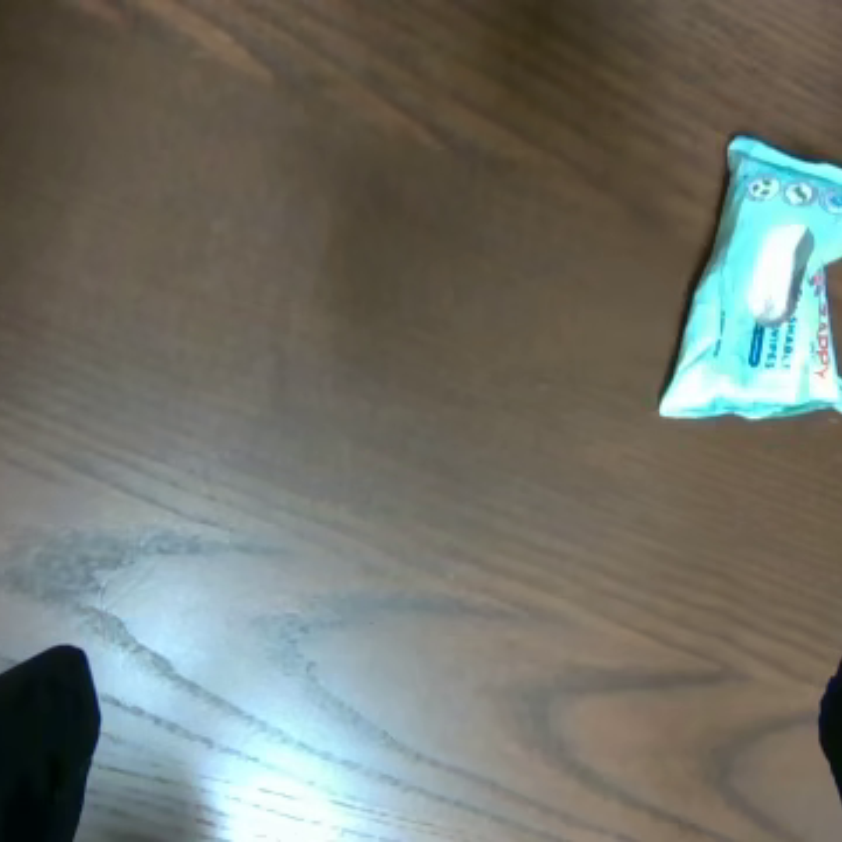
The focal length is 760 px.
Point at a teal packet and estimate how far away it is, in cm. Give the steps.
Position in the image: (810, 211)
Opposite edges: (764, 417), (830, 166)
Span in pixels = sqrt((830 - 764)**2 + (417 - 166)**2) = 260 px
Real span ~ 12.3 cm
Depth = focal length * real span / span in pixels = 760 * 12.3 / 260 = 36.0 cm
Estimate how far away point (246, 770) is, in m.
0.32
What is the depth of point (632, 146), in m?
0.34
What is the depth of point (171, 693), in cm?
30.9
